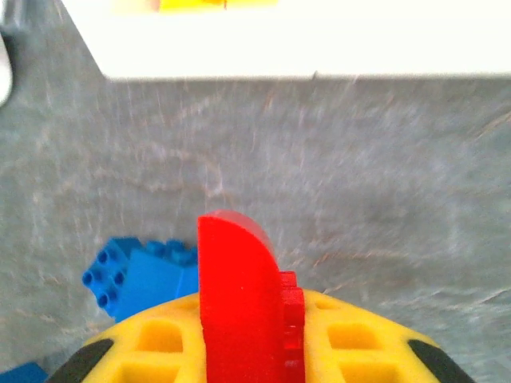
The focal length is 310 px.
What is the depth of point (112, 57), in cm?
16.3
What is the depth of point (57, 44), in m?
0.238
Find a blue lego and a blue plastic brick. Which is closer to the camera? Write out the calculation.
Blue lego: pixel (132, 277), depth ≈ 15.1 cm
Blue plastic brick: pixel (104, 277), depth ≈ 17.3 cm
Comparison: 15.1 < 17.3
Closer: blue lego
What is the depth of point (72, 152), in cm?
22.0
